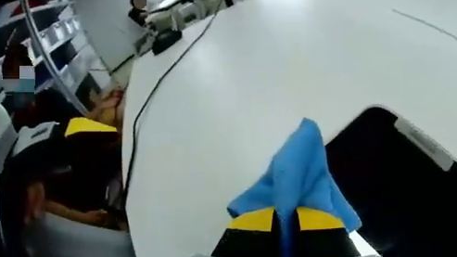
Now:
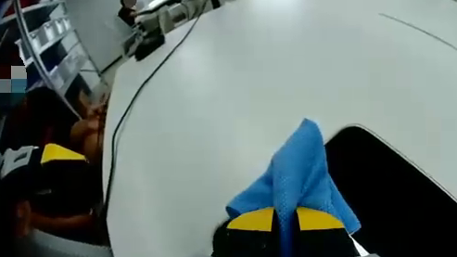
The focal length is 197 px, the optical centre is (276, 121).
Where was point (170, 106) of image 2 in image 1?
[190, 96]
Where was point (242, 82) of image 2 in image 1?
[262, 73]
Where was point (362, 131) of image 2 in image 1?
[378, 115]
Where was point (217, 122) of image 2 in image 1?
[239, 110]
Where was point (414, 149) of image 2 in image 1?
[426, 133]
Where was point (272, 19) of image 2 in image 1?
[287, 17]
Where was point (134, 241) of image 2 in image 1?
[153, 226]
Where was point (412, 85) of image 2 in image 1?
[421, 76]
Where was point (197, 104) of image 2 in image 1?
[219, 94]
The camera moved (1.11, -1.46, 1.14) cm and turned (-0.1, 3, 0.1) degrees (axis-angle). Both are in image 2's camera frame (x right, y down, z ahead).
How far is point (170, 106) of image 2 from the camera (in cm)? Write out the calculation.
Same point in image 1: (190, 96)
Lens distortion: too large to triangulate
Depth by eye ≈ 24.3 cm
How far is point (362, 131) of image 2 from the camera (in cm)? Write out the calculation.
Same point in image 1: (378, 115)
Lens distortion: too large to triangulate
Depth by eye ≈ 15.9 cm
